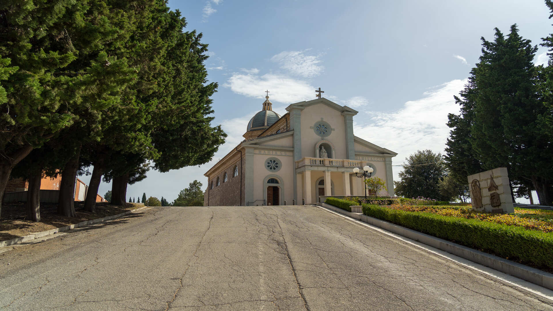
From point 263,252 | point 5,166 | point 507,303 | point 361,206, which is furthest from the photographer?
point 361,206

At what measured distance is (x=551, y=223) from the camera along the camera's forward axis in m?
8.13

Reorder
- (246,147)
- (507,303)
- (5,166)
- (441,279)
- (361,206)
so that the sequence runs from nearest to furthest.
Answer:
1. (507,303)
2. (441,279)
3. (5,166)
4. (361,206)
5. (246,147)

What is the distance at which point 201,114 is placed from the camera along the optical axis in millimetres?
17625

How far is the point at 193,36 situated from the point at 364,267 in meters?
15.5

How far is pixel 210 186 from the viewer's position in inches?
1709

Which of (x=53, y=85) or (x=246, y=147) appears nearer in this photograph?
(x=53, y=85)

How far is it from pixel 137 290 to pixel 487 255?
745 centimetres

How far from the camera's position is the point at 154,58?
11320 mm

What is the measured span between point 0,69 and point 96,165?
10758 millimetres

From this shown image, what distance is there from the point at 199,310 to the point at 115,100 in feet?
20.7

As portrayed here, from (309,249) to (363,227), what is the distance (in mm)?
4454

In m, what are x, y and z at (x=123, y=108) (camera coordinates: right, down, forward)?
(-4.93, -1.53, 10.17)

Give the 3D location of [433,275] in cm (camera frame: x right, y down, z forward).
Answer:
(318, 244, 640)

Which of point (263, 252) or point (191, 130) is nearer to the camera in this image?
point (263, 252)

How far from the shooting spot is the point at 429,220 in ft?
32.4

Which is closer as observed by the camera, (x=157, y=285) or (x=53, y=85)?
(x=157, y=285)

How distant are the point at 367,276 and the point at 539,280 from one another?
10.3 ft

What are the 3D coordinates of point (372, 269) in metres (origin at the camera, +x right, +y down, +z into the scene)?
(2.01, 2.40, 6.64)

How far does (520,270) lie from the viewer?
632 centimetres

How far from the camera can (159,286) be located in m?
5.37

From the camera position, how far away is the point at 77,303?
470 cm

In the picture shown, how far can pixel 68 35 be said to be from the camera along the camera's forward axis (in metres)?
7.83
